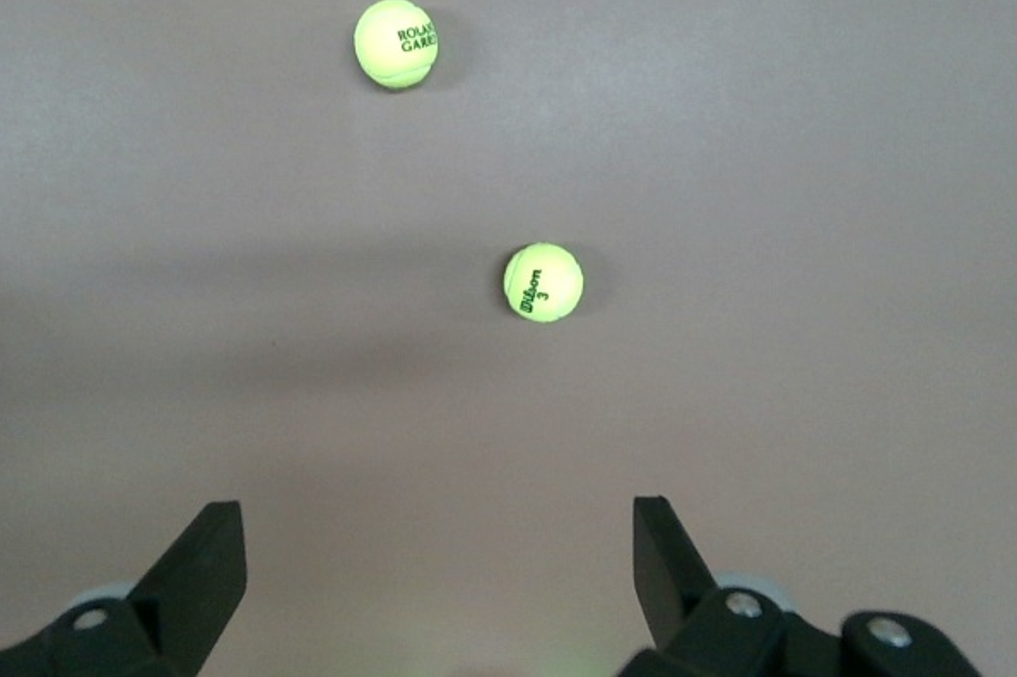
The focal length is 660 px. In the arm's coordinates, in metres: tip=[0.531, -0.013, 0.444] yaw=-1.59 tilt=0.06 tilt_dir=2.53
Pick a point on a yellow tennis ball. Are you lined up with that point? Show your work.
Yellow tennis ball: pixel (397, 35)
Spot straight below the gripper: (481, 254)
Gap right in the image ≈ -0.064 m
Gap up in the image ≈ 0.184 m
Image right, in the arm's axes = (cos(yaw), sin(yaw)) = (cos(-1.59), sin(-1.59)) = (-0.019, -1.000)
Image up, in the arm's axes = (-sin(yaw), cos(yaw)) = (1.000, -0.019)
Move = gap right × image right + gap up × image up = -0.064 × (-0.019, -1.000) + 0.184 × (1.000, -0.019) = (0.185, 0.061) m
New position = tip + move = (0.531, -0.013) + (0.185, 0.061) = (0.716, 0.048) m
Length of the move = √(0.185² + 0.061²) = 0.195 m
Lined up (within 0.02 m)? 0.195 ≥ 0.02, so no
